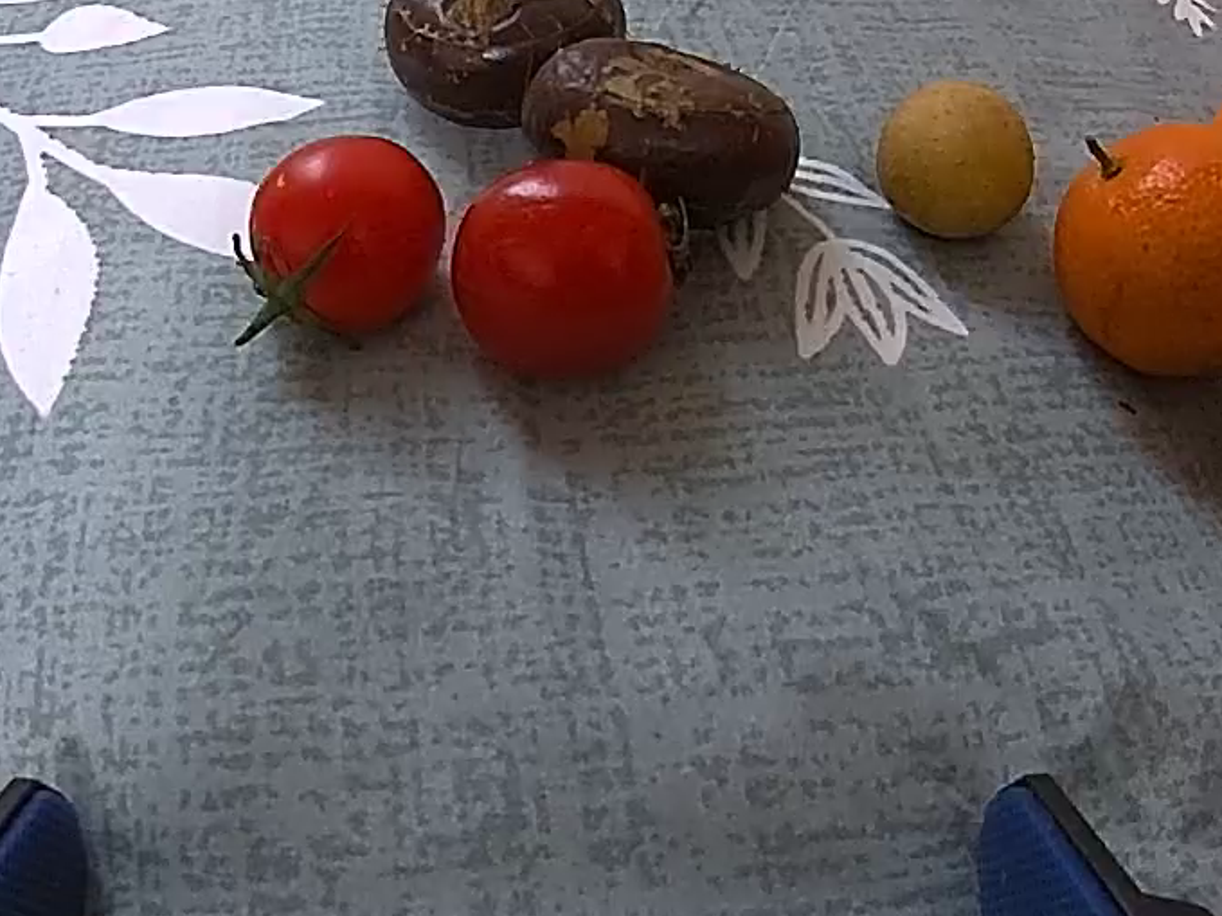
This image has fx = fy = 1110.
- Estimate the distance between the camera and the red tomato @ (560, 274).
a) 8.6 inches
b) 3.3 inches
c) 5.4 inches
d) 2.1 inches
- c) 5.4 inches
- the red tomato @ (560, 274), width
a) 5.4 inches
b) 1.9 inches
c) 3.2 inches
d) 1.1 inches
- d) 1.1 inches
